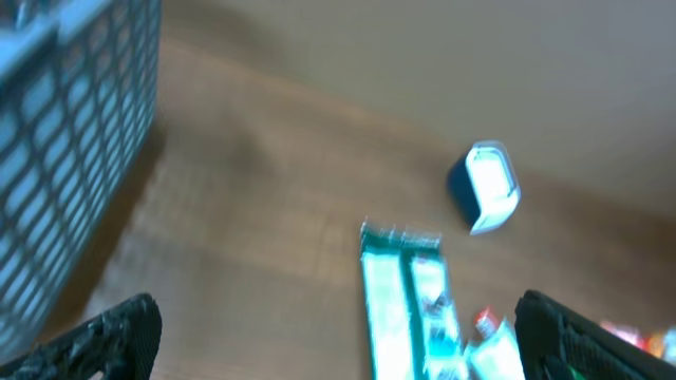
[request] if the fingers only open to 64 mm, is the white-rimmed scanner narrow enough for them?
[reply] no
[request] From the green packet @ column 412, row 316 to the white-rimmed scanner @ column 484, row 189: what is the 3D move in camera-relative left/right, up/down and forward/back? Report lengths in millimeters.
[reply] right by 142 mm; up by 160 mm; forward by 121 mm
